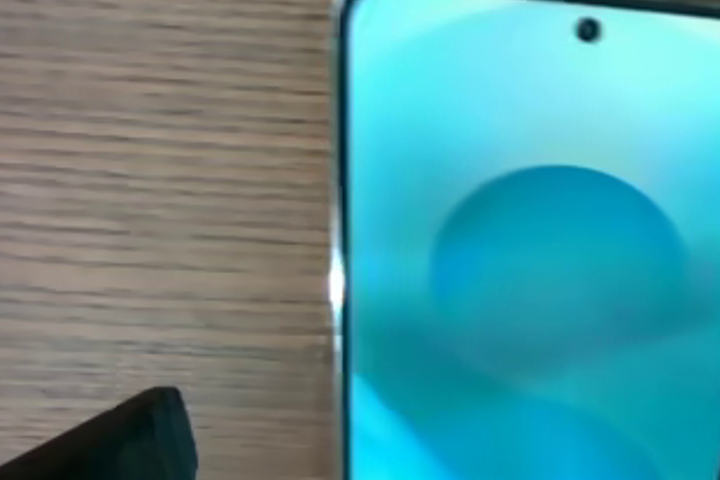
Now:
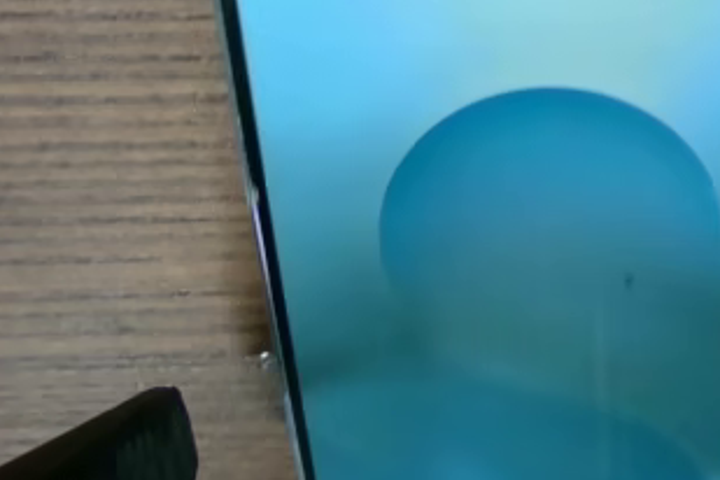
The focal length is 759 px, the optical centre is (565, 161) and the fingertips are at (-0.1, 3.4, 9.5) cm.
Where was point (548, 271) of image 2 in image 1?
[553, 302]
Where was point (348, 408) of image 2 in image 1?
[387, 403]
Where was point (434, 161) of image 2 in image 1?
[475, 214]
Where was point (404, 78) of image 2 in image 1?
[463, 150]
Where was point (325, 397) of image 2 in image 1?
[370, 394]
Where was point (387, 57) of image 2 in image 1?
[452, 137]
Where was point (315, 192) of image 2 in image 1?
[386, 235]
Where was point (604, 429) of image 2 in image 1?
[585, 431]
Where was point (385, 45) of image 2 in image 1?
[452, 129]
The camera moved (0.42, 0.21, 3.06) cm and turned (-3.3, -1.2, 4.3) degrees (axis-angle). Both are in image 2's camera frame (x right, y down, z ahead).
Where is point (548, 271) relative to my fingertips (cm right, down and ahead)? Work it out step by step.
Match in image 1: (553, 302)
Lens distortion: small
Corrected for the turn = (553, 302) rotated by (3.3, 1.2, -4.3) degrees = (578, 257)
Shift in x = 578 - 548 = 30 px
Pixels from centre = 578 - 565 = 13 px
Depth = (focal length * move right - pixels from centre * move ahead) / shift = (759 * 0.42 - 13 * 3.06) / 30 = (318.78 - 39.78) / 30 = 279 / 30 = 9.3 cm
Right of the camera = (x - centre x) * depth / focal length = (548 - 565) * 9.3 / 759 = -0.2 cm
Down from the camera = (y - centre y) * depth / focal length = (271 - 161) * 9.3 / 759 = 1.3 cm
From the fingertips = (right, down, depth) - fingertips = (-0.2, 1.3, 9.3) - (-0.1, 3.4, 9.5) = (-0.1, -2.1, -0.2) cm
Would the fingertips close on that exact spot? no
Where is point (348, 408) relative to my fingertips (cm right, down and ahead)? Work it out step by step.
Match in image 1: (387, 403)
Lens distortion: small
Corrected for the turn = (387, 403) rotated by (3.3, 1.2, -4.3) degrees = (423, 366)
Shift in x = 423 - 348 = 75 px
Pixels from centre = 423 - 565 = -142 px
Depth = (focal length * move right - pixels from centre * move ahead) / shift = (759 * 0.42 - (-142) * 3.06) / 75 = (318.78 - (-434.52)) / 75 = 753.3 / 75 = 10.0 cm
Right of the camera = (x - centre x) * depth / focal length = (348 - 565) * 10.0 / 759 = -2.9 cm
Down from the camera = (y - centre y) * depth / focal length = (408 - 161) * 10.0 / 759 = 3.3 cm
From the fingertips = (right, down, depth) - fingertips = (-2.9, 3.3, 10.0) - (-0.1, 3.4, 9.5) = (-2.8, -0.1, 0.5) cm
Would the fingertips close on that exact spot? maybe
